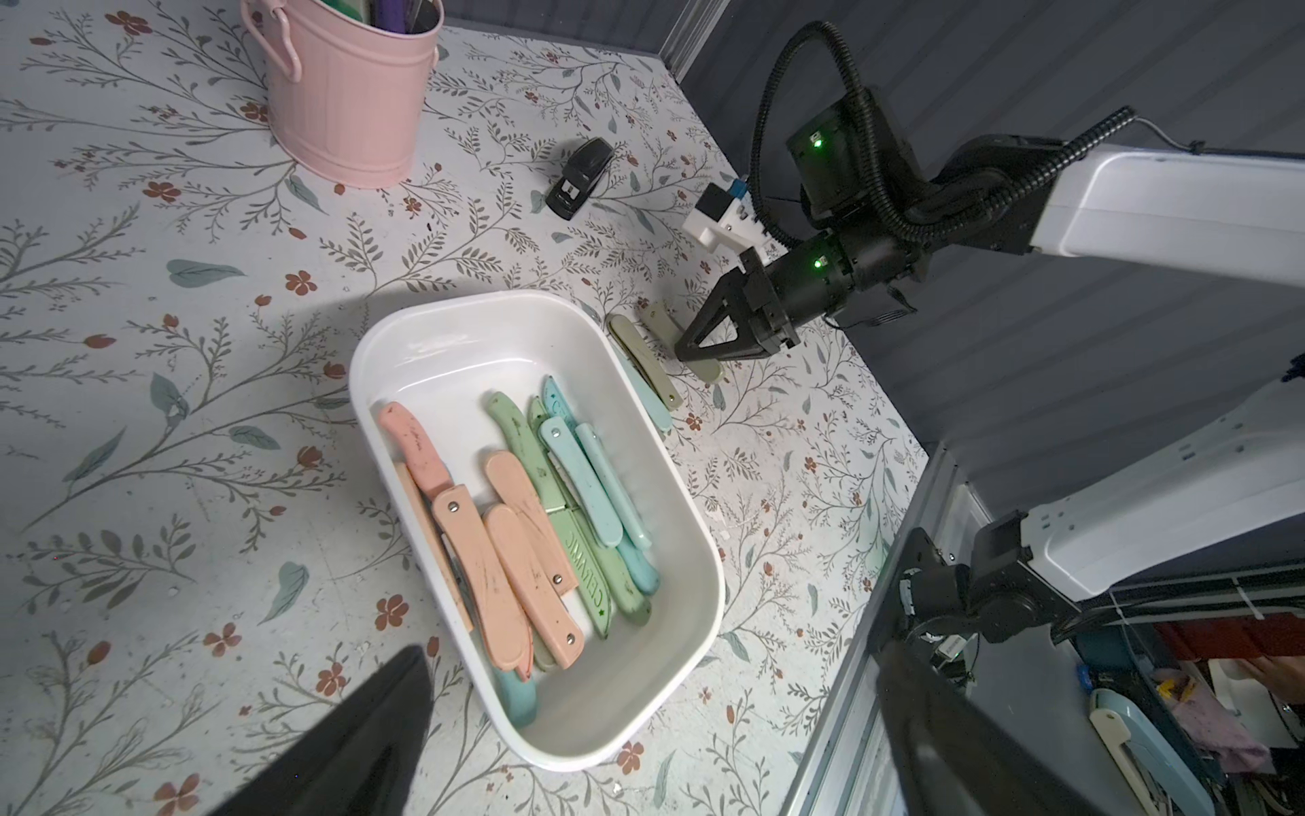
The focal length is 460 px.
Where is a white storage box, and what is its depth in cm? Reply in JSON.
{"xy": [446, 352], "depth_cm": 30.3}
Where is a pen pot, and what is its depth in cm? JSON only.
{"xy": [346, 72], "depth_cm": 27.3}
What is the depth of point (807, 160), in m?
0.34
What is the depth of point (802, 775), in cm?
35.3
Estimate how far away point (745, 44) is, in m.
0.69
